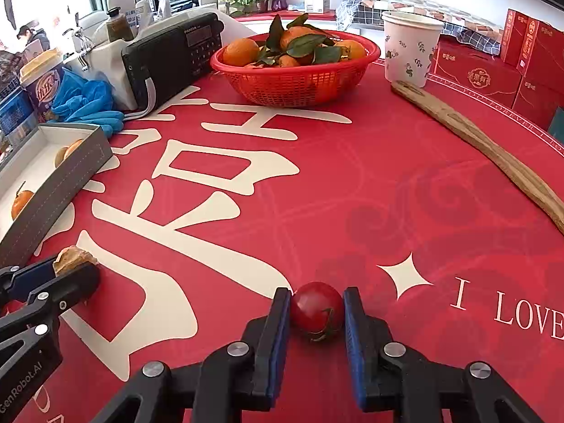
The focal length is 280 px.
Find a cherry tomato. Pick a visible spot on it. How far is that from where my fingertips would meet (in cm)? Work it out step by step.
Where the fingertips would meet: pixel (320, 300), depth ≈ 12.9 cm
Cherry tomato: pixel (316, 306), depth ≈ 10.9 cm
Forward = object depth - fingertip depth = 10.9 - 12.9 = -2.0 cm
Right of the fingertips ≈ -0.2 cm
Down from the fingertips ≈ -0.3 cm
Distance = √(forward² + right² + down²) = √((-2.0)² + (-0.2)² + (-0.3)²) = 2.0 cm
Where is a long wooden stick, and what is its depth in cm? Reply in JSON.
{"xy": [463, 127], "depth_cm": 22.1}
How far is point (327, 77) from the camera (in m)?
0.212
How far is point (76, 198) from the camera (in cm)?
18.4
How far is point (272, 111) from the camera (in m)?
0.250
